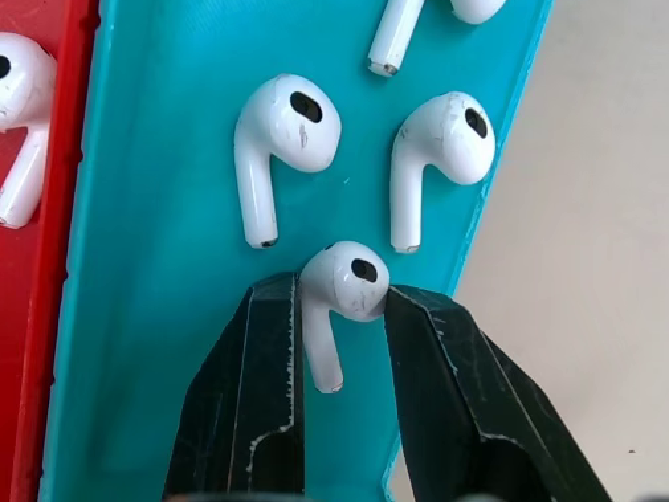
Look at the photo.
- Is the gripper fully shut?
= No, its jaws are apart with an object between them.
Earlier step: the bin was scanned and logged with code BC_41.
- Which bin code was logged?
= BC_41
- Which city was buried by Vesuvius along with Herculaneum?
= Pompeii
- What is the Euclidean distance between point (363,199) and the point at (155,345) (cm)? Roughly is fine. Leave out the unit.
= 5
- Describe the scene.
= A black two-jawed gripper is closing around a white earbud in a turquoise tray. More white earbuds lie nearby in the same tray, and another is in a red tray on the left. A pale surface shows on the right.
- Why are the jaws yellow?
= They aren't; they're black.
